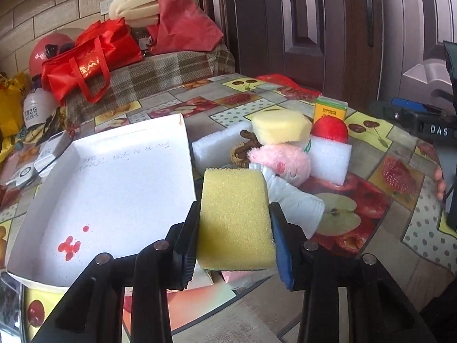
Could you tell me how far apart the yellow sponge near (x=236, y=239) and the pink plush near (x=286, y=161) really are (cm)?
13.4
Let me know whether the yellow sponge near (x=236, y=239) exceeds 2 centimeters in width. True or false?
true
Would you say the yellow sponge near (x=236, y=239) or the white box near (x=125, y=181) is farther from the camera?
white box
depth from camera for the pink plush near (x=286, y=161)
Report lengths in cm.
21.2
